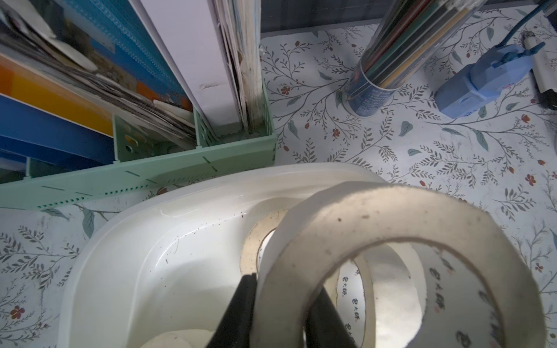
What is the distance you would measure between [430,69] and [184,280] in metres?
0.511

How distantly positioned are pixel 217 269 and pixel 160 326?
8.6 centimetres

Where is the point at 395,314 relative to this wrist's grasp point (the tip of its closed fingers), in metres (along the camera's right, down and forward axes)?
(0.089, 0.050, 0.054)

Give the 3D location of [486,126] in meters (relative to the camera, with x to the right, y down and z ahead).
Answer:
(0.354, -0.074, 0.330)

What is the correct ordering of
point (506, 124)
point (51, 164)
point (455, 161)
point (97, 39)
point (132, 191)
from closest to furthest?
point (97, 39)
point (51, 164)
point (132, 191)
point (455, 161)
point (506, 124)

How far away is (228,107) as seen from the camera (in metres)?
0.230

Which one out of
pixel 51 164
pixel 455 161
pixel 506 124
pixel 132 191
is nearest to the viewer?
pixel 51 164

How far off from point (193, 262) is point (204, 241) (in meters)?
0.027

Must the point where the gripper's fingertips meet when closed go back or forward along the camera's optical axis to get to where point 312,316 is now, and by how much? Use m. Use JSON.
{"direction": "back", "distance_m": 0.026}

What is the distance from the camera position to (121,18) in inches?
5.93

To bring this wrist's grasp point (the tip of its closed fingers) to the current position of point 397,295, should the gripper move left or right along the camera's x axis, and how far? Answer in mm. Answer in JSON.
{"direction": "right", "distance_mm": 95}

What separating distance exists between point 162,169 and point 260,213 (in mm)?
131

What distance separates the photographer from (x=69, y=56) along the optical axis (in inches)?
4.96

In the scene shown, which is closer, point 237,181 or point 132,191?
point 237,181

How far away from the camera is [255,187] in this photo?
216 millimetres

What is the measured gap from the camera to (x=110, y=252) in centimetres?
18.9

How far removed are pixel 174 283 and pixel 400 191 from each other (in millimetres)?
282

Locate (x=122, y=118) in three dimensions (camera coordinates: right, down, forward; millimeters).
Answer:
(-171, -56, 215)

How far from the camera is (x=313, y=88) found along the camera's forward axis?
1.085 feet

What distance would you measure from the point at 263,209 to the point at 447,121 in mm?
336

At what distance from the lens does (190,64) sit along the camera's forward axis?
0.164 metres

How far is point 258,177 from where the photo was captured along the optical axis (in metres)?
0.196

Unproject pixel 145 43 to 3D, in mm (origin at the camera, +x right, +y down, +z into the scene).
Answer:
(-119, -109, 175)

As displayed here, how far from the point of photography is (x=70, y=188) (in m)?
0.219

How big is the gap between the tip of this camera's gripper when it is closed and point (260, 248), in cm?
14.1

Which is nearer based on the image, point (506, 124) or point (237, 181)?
point (237, 181)

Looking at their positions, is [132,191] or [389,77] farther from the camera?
[132,191]
